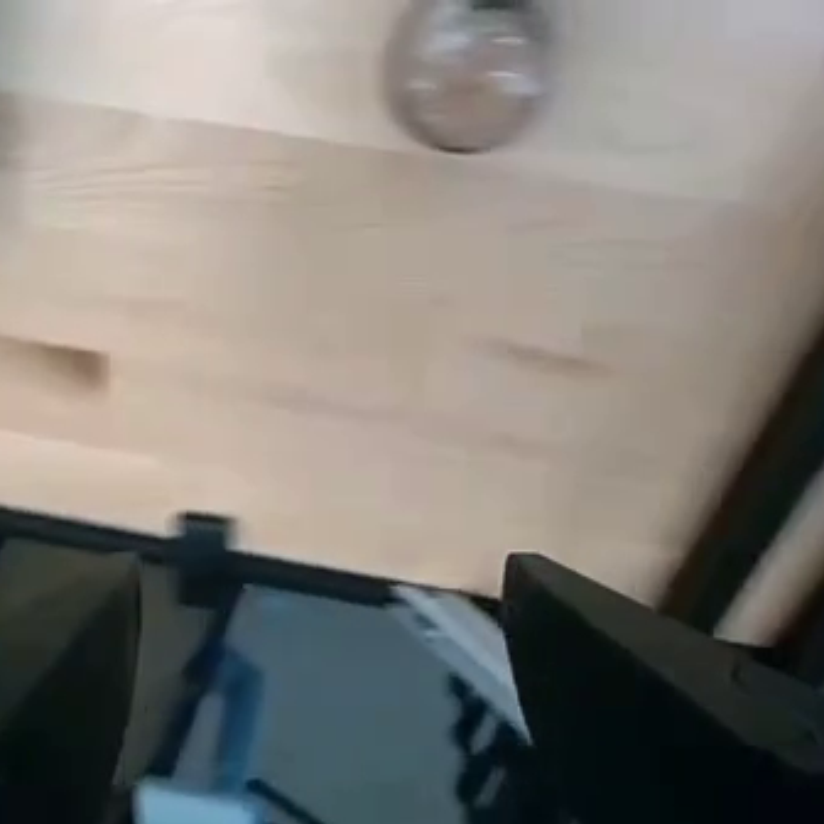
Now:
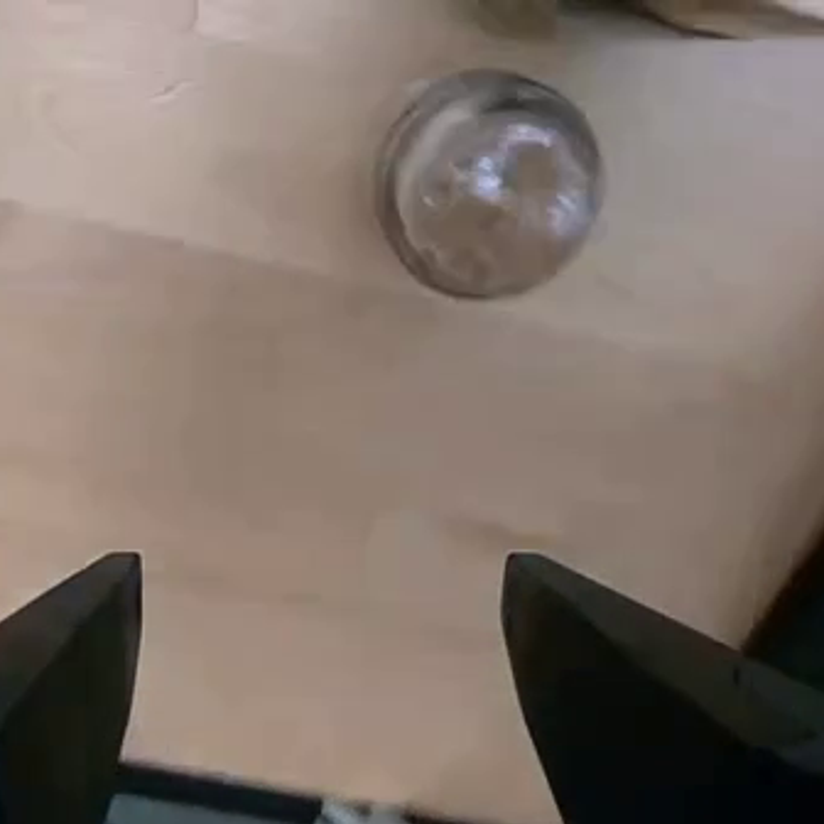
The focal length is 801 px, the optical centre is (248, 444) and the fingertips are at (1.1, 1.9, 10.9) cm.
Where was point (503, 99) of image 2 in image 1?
out of view
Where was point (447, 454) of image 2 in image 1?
[478, 290]
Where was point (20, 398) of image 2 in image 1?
[148, 262]
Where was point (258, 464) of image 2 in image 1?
[329, 305]
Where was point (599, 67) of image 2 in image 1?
out of view
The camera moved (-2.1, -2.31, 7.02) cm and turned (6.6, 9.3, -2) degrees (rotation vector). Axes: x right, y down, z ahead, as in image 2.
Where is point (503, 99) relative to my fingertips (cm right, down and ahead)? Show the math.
Same point in image 1: out of view, so can't triangulate
Depth ≈ 14.3 cm
Right of the camera = (x − centre x) × depth / focal length = (503 − 248) × 14.3 / 801 = 4.6 cm
Down from the camera = (y − centre y) × depth / focal length = (99 − 444) × 14.3 / 801 = -6.2 cm
Offset = (right, down, depth) − fingertips = (4.6, -6.2, 14.3) − (1.1, 1.9, 10.9) = (3.5, -8.1, 3.4) cm
Between the fingers? no
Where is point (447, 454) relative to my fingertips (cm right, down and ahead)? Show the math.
Same point in image 1: (478, 290)
Lens distortion: small
Corrected for the turn = (478, 290) rotated by (-6.6, -9.3, 2) degrees = (343, 393)
Disparity in x = 343 − 447 = -104 px
Pixels from centre = 343 − 248 = 95 px
Depth = (focal length × move right − pixels from centre × move ahead) / disparity = (801 × (-2.1) − 95 × 7.02) / (-104) = (-1682.1 − 666.9) / (-104) = -2349 / (-104) = 22.6 cm
Right of the camera = (x − centre x) × depth / focal length = (447 − 248) × 22.6 / 801 = 5.6 cm
Down from the camera = (y − centre y) × depth / focal length = (454 − 444) × 22.6 / 801 = 0.3 cm
Offset = (right, down, depth) − fingertips = (5.6, 0.3, 22.6) − (1.1, 1.9, 10.9) = (4.5, -1.6, 11.7) cm
Between the fingers? no
